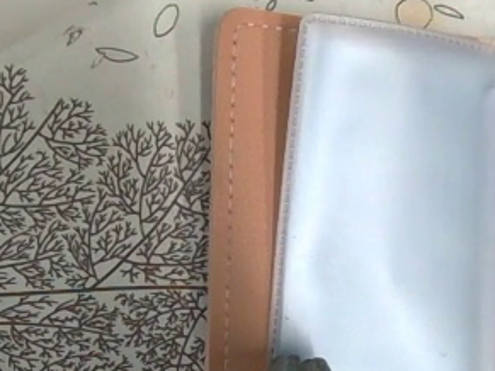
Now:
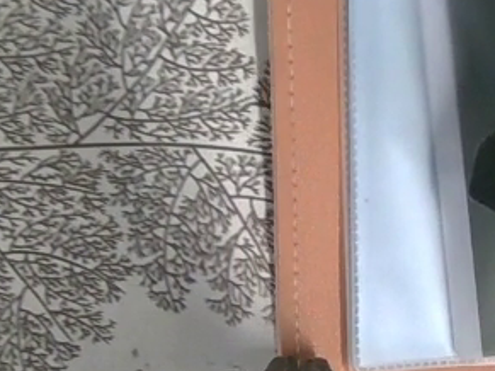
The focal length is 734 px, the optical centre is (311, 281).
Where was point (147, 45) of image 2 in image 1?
[164, 192]
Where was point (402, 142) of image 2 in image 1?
[408, 286]
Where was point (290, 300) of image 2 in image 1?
out of view
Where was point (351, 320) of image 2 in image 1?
out of view
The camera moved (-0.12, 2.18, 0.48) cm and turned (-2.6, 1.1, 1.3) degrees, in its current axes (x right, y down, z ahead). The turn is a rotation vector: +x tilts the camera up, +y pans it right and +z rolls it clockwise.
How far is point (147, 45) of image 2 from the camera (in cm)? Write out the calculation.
Match in image 1: (164, 192)
Lens distortion: small
With the camera's turn undone = (164, 192) rotated by (2.6, -1.1, -1.3) degrees = (146, 161)
Disparity in y = 161 - 45 = 116 px
Pixels from centre = 161 - 281 = -120 px
Depth = (focal length · move down - pixels from centre · move ahead) / disparity = (734 · 2.18 - (-120) · 0.48) / 116 = (1600.12 - (-57.6)) / 116 = 1657.72 / 116 = 14.3 cm
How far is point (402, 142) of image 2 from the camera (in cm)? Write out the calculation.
Match in image 1: (408, 286)
Lens distortion: small
With the camera's turn undone = (408, 286) rotated by (2.6, -1.1, -1.3) degrees = (393, 251)
Disparity in y = 251 - 142 = 109 px
Pixels from centre = 251 - 281 = -30 px
Depth = (focal length · move down - pixels from centre · move ahead) / disparity = (734 · 2.18 - (-30) · 0.48) / 109 = (1600.12 - (-14.4)) / 109 = 1614.52 / 109 = 14.8 cm
